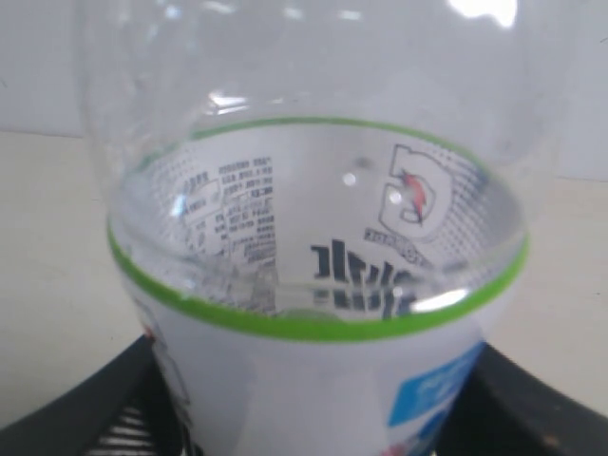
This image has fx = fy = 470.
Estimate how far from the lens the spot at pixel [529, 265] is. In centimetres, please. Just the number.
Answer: 27.6
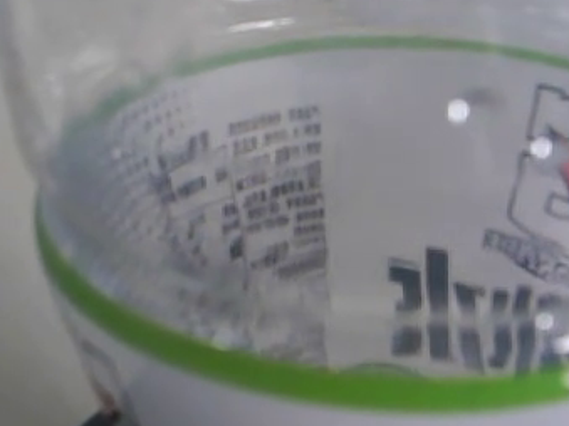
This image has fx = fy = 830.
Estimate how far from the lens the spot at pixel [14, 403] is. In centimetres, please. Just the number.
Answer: 19.9
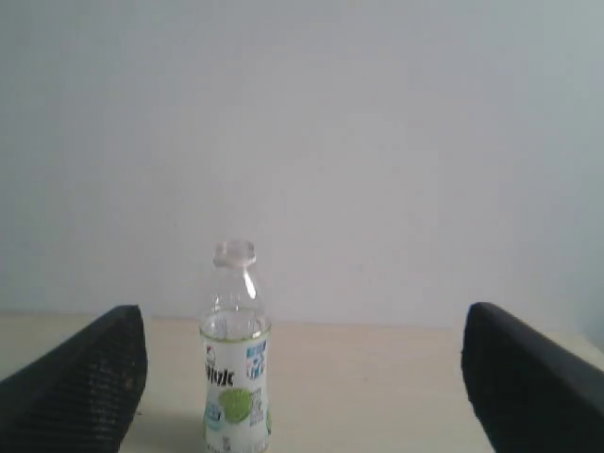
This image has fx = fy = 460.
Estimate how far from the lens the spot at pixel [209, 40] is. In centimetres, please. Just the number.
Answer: 62.7
